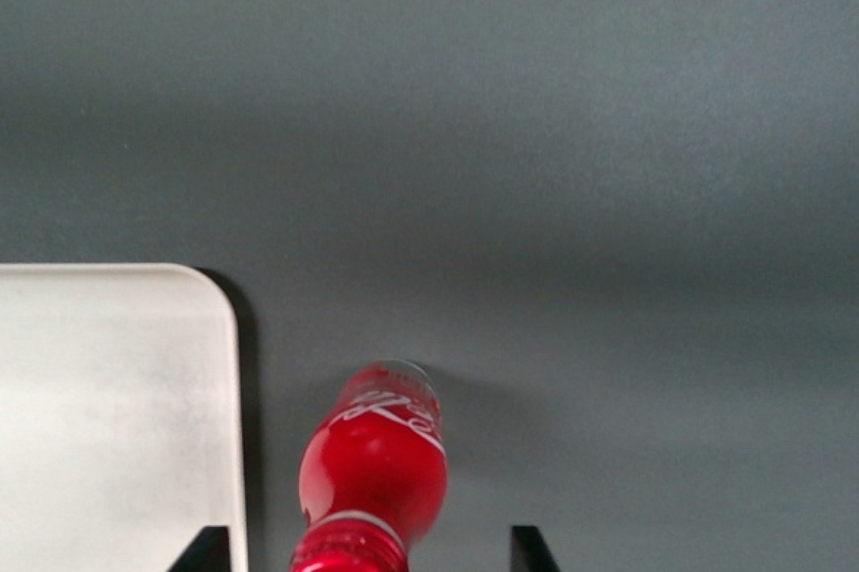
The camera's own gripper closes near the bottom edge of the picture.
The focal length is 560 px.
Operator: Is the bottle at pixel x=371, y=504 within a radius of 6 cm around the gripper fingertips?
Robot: Yes.
